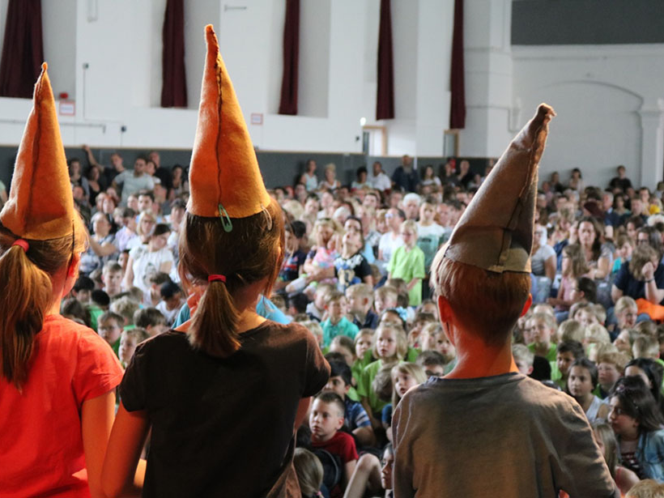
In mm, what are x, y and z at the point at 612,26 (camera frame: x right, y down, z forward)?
(5575, -4424, 19150)

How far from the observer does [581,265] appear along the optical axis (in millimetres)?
7058

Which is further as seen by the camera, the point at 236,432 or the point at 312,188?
the point at 312,188

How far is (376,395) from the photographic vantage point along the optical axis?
16.5ft

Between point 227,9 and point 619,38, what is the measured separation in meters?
8.39

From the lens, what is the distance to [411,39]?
18.1 meters

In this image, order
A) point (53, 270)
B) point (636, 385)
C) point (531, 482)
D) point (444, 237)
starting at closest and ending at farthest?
1. point (531, 482)
2. point (53, 270)
3. point (636, 385)
4. point (444, 237)

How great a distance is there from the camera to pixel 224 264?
1649 millimetres

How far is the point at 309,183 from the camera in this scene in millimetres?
15503

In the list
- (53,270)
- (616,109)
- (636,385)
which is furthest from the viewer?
(616,109)

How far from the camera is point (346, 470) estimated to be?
13.9ft

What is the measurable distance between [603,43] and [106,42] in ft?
34.1

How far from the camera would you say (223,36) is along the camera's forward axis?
1490cm

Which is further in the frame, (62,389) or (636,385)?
(636,385)

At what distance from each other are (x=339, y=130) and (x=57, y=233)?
1526 cm

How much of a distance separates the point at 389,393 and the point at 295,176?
1135 centimetres

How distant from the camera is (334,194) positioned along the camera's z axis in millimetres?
12156

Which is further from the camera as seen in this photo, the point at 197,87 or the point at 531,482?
the point at 197,87

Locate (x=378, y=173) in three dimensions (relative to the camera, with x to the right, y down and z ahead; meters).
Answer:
(0.81, -1.31, 16.78)

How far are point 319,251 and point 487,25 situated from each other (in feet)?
42.1

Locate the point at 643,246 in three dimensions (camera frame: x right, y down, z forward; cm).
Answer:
(220, -2, 679)

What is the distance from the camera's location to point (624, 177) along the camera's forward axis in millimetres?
18946

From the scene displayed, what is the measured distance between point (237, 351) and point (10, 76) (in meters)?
12.2
